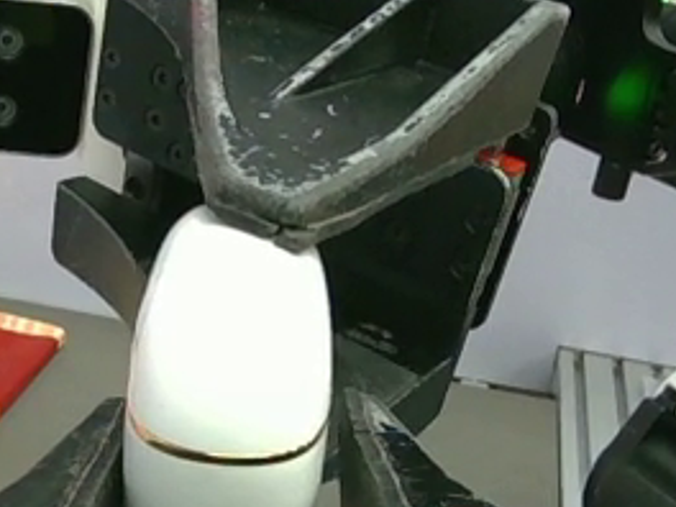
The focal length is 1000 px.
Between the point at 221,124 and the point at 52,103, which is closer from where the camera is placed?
the point at 221,124

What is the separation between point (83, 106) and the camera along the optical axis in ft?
0.84

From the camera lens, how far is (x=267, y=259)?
11.5 cm

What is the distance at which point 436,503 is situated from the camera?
0.339 feet

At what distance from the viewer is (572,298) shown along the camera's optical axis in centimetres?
80.6

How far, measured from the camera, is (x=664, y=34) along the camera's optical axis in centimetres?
29.4

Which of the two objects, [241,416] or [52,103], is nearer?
[241,416]

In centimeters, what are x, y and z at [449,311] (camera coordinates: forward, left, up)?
(19.6, -2.1, -1.1)

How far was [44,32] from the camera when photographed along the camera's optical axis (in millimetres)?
243

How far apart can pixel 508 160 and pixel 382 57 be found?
0.122 ft

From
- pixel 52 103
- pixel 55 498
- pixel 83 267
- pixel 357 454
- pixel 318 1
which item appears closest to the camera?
pixel 55 498

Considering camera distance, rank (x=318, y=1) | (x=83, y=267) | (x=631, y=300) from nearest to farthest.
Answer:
1. (x=318, y=1)
2. (x=83, y=267)
3. (x=631, y=300)

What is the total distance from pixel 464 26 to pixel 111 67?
0.289ft

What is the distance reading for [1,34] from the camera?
0.24 metres

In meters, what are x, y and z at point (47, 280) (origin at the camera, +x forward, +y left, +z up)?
(0.876, 0.261, -0.024)

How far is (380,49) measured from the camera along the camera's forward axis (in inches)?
6.71

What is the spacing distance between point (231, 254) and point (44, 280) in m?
0.80

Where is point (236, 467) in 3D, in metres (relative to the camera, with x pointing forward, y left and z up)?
(0.102, 0.011, -0.022)

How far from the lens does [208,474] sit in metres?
0.10

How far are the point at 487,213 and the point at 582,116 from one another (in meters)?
0.13

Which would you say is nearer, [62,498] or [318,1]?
[62,498]

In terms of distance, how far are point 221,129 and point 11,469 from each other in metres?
0.55

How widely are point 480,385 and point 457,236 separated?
0.65 m
